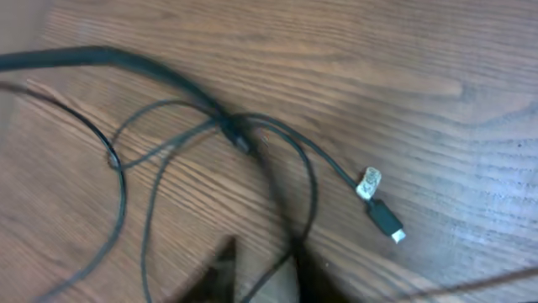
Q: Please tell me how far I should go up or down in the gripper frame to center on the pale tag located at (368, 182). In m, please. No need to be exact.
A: It's 0.03 meters down in the gripper's frame.
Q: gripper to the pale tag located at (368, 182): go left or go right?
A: Right, judging by the image.
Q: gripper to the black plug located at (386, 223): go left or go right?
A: Right, judging by the image.
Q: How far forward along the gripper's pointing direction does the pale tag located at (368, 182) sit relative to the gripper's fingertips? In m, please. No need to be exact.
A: Approx. 0.09 meters.
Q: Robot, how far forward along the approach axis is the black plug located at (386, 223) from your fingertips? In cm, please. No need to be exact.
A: 6 centimeters forward.
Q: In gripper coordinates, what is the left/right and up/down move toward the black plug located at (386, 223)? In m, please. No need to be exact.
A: Move 0.07 meters right and 0.04 meters down.
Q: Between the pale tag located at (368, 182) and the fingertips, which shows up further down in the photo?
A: In the photo, the fingertips appear further down.
